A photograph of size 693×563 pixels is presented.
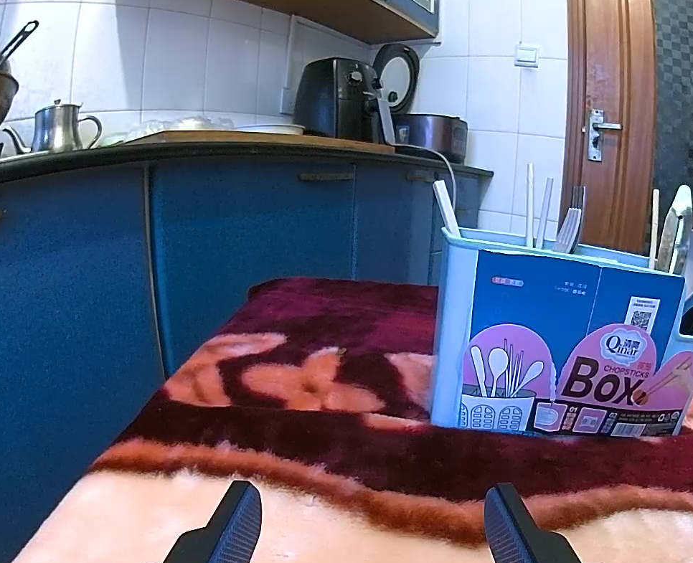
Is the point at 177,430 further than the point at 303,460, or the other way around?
the point at 177,430

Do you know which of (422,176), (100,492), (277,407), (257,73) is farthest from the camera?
(257,73)

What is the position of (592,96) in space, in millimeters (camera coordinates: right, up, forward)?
(775, 654, 1208)

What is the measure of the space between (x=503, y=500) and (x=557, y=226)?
4.826 ft

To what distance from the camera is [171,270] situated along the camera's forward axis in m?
0.591

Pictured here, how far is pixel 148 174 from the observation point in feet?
1.788

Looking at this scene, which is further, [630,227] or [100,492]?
[630,227]

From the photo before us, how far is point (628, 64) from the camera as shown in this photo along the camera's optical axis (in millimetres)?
1112

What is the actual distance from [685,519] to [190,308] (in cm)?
62.9

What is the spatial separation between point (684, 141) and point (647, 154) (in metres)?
0.147

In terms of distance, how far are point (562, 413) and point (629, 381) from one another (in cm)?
4.6

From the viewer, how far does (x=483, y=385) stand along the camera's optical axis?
0.234 metres

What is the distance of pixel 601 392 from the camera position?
0.219 m

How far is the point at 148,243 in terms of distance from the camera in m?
0.560

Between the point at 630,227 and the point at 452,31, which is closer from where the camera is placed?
the point at 630,227

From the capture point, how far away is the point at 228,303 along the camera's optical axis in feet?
2.262

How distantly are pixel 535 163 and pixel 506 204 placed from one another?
7.35 inches

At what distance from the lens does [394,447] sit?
22.0 centimetres

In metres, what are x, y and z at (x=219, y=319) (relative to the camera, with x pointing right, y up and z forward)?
(-0.200, -0.055, 0.679)

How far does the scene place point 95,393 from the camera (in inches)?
19.90

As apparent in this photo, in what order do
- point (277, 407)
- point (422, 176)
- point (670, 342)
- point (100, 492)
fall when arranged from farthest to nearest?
1. point (422, 176)
2. point (277, 407)
3. point (670, 342)
4. point (100, 492)

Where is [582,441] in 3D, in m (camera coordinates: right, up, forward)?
(0.140, -0.090, 0.223)

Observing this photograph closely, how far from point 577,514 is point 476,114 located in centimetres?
155.0
